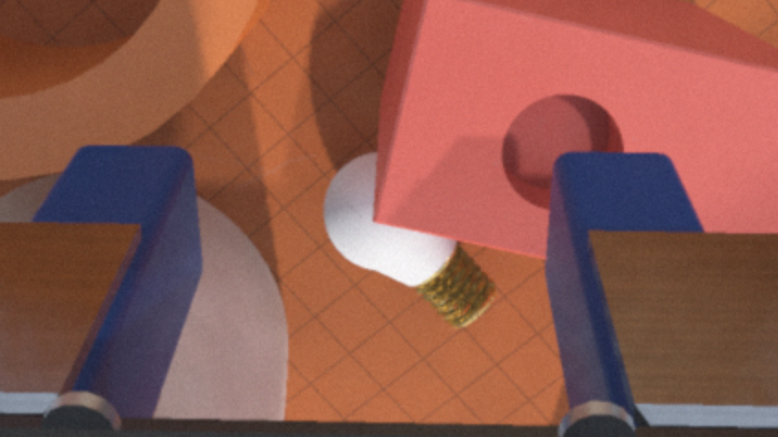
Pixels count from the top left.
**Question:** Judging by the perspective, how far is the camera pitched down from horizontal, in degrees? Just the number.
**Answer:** 70

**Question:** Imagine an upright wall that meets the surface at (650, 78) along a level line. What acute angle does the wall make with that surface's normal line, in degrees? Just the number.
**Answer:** 0

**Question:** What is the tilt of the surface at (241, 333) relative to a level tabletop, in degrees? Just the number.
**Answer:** 87

